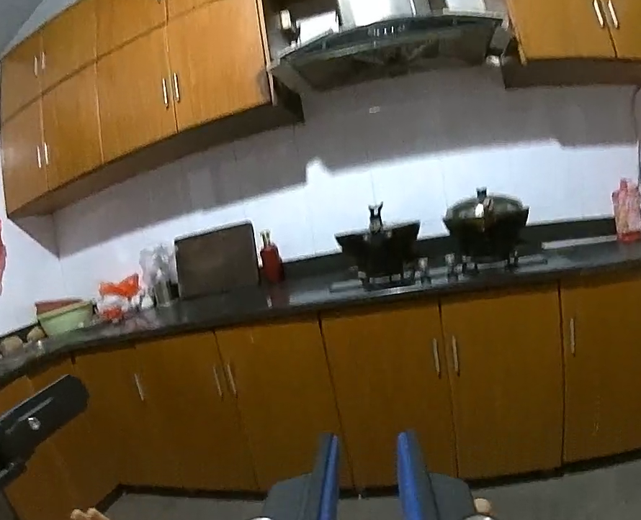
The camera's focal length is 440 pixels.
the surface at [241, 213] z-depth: 203 cm
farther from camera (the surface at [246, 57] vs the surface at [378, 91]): the surface at [378, 91]
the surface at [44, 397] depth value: 16 cm
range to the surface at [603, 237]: 159 cm
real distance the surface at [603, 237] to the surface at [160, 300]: 204 cm
